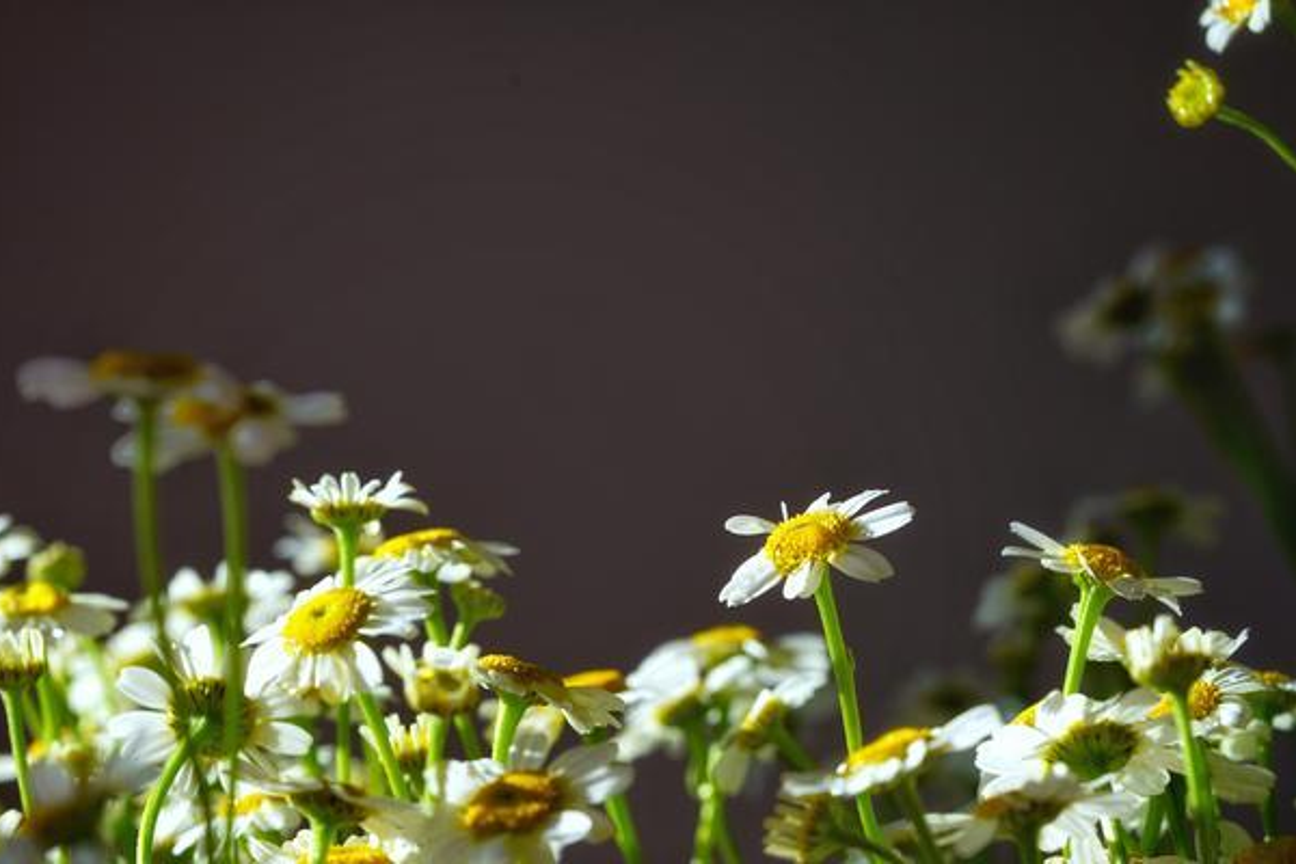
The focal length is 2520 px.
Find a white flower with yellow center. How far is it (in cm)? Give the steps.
Position in the image: (897, 757)
Opposite edges: (791, 793), (1001, 718)
Size in pixels = √((1001 - 791)² + (793 - 718)²) = 223 px
Real size ≈ 2.1 cm
Depth = focal length × real size / size in pixels = 2520 × 2.1 / 223 = 23.7 cm
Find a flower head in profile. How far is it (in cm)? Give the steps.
Position in the image: (1100, 567)
Opposite edges: (1009, 528), (1199, 592)
Size in pixels = √((1199 - 1009)² + (592 - 528)²) = 200 px
Real size ≈ 2.1 cm
Depth = focal length × real size / size in pixels = 2520 × 2.1 / 200 = 26.5 cm
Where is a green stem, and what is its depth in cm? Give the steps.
Position in the image: (845, 692)
Opposite edges: (821, 564), (873, 843)
Size in pixels = √((873 - 821)² + (843 - 564)²) = 284 px
Real size ≈ 2.8 cm
Depth = focal length × real size / size in pixels = 2520 × 2.8 / 284 = 24.8 cm
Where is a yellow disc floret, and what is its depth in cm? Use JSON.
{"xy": [327, 621], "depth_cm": 25.1}
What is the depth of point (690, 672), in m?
0.299
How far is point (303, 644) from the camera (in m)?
0.250
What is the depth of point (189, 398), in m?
0.217
